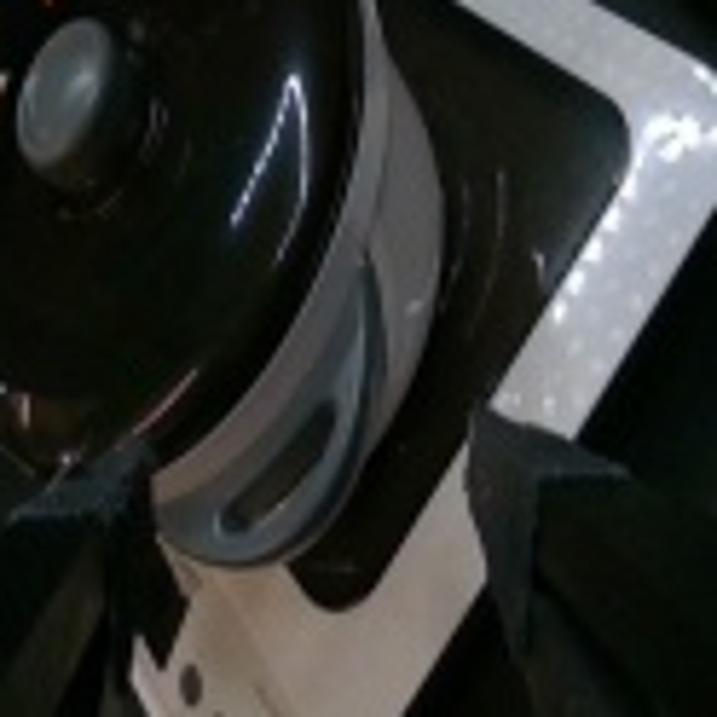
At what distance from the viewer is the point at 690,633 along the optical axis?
0.086 meters

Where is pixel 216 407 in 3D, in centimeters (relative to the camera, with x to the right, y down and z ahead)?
(-2.7, 0.7, 16.8)

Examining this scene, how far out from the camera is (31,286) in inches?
7.47

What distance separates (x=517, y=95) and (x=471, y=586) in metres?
0.098

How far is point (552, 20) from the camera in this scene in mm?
245

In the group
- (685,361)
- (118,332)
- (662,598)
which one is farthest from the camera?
(685,361)

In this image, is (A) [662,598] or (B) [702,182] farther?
(B) [702,182]

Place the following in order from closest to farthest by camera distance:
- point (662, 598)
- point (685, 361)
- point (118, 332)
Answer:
point (662, 598) < point (118, 332) < point (685, 361)

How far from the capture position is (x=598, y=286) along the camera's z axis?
0.216 metres

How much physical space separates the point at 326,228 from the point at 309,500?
0.048 m

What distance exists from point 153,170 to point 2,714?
4.56 inches

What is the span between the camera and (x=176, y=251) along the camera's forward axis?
17.5cm

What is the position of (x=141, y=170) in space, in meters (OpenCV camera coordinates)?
(-0.044, -0.029, 0.182)

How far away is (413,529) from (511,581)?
0.090m

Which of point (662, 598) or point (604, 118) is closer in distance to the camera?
point (662, 598)

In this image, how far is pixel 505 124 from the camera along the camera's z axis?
0.795 feet

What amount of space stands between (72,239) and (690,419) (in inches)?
5.88

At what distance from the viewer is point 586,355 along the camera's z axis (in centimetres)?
21.3

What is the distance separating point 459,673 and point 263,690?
0.051 meters

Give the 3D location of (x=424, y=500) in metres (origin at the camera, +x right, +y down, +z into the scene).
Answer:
(0.016, 0.026, 0.223)

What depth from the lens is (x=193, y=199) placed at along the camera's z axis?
0.577ft

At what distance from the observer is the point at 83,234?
186 millimetres
